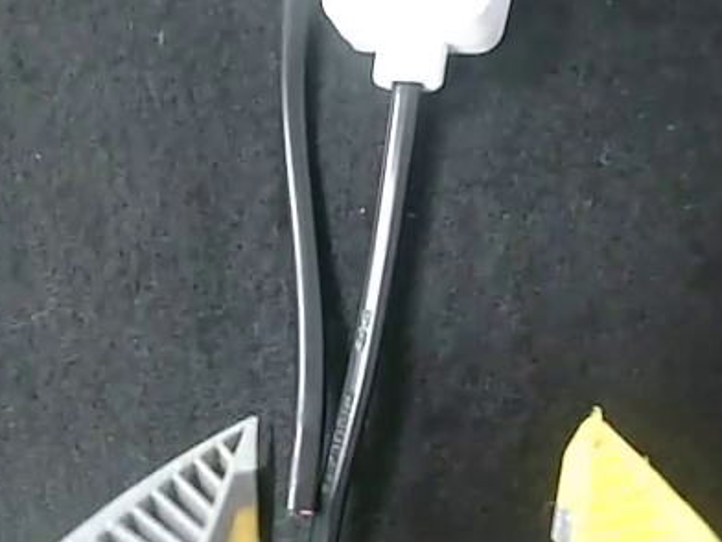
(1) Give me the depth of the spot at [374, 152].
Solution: 14.6 cm.
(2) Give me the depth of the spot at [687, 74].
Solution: 13.3 cm.
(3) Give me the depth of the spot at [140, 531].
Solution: 10.0 cm.
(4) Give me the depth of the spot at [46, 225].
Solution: 16.3 cm.
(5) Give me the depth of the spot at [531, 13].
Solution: 14.2 cm.
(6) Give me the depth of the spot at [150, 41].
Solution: 16.3 cm.
